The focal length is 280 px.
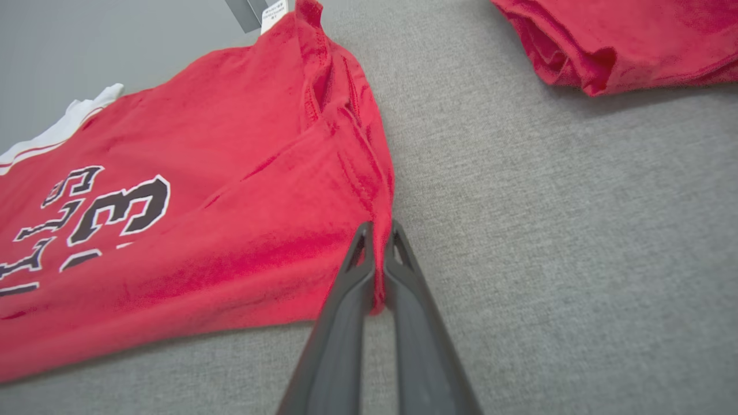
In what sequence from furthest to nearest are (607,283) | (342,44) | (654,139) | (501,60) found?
1. (342,44)
2. (501,60)
3. (654,139)
4. (607,283)

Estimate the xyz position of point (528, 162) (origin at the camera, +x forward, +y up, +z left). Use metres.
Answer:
(0.134, 0.020, -0.076)

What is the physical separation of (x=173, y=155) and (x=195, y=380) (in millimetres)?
143

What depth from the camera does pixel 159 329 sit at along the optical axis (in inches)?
5.18

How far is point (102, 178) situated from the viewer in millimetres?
202

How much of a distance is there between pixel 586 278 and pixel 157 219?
0.218 meters

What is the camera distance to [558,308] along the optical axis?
0.339ft

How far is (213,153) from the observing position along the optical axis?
187 millimetres

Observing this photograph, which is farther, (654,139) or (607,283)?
(654,139)

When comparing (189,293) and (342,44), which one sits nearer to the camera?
(189,293)

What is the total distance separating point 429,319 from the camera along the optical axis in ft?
0.211

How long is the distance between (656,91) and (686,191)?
6.0 centimetres

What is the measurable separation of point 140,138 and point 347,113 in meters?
0.178

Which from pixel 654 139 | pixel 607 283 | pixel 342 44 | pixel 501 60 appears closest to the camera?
pixel 607 283

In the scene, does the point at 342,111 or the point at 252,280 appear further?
the point at 342,111

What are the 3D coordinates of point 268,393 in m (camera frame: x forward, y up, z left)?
(0.115, -0.077, 0.041)

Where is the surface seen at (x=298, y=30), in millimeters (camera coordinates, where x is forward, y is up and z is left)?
(206, 128, 51)

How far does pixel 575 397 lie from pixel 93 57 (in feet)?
3.156

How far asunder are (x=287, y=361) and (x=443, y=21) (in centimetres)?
24.9

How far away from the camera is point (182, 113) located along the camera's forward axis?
21.6 cm

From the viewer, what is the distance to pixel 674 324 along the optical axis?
9.2 cm

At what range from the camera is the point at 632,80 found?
119mm

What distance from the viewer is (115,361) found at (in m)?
0.138
